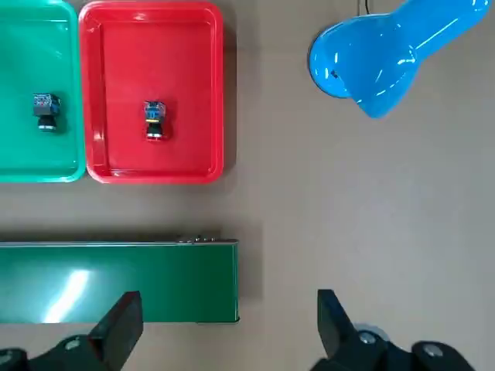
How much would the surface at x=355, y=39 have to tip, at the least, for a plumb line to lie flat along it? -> ~68 deg
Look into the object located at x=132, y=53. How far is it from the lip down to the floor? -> ~3.0 centimeters
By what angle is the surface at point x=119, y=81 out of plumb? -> ~90 deg
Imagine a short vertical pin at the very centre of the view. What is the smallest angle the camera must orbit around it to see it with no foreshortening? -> ~84 deg
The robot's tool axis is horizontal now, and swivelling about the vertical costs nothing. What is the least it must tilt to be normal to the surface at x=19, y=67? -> ~89 deg
